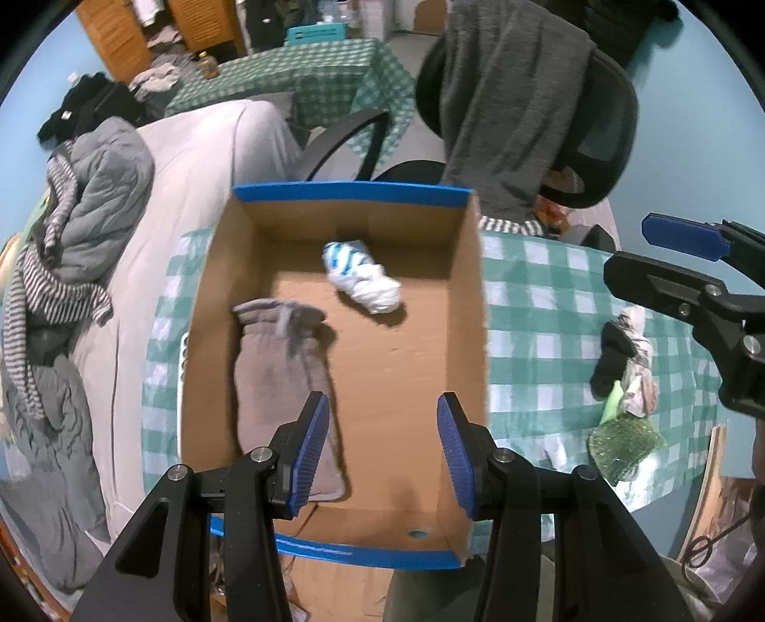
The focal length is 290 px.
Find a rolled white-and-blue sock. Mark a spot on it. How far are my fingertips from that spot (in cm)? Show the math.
Where the fingertips would meet: pixel (380, 399), depth ≈ 13.1 cm
Rolled white-and-blue sock: pixel (363, 277), depth ≈ 27.5 cm
Ahead = object depth - fingertip depth = 27.5 - 13.1 = 14.4 cm
Right of the fingertips ≈ -1.7 cm
Down from the fingertips ≈ -7.7 cm
Straight-line distance = √(ahead² + right² + down²) = √(14.4² + (-1.7)² + (-7.7)²) = 16.4 cm
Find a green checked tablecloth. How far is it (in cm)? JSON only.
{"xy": [549, 311], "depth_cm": 31.0}
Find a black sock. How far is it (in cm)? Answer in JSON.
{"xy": [614, 359], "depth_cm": 26.4}
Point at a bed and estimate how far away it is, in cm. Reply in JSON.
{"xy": [191, 158], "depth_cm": 68.4}
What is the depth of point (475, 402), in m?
0.199
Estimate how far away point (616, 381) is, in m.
0.278
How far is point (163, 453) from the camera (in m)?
0.263
